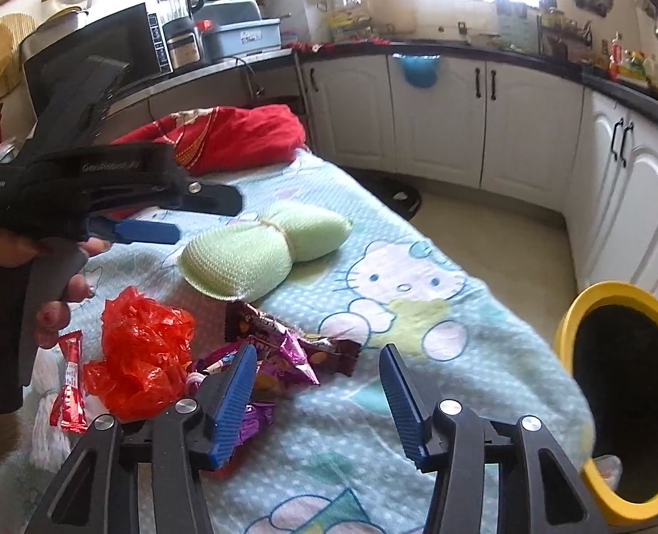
the surface at (490,263) range from camera (mm) = 965
the surface at (332,106) depth estimate (mm) = 1269
Euclidean distance the surface at (335,463) to the surface at (537,407) (mm) = 119
farther target (the surface at (550,308), the surface at (347,195)) = surface at (550,308)
the surface at (537,407) camera distance (mm) = 119
depth of the surface at (335,463) (mm) = 121
distance from camera to the surface at (316,405) (mm) = 146
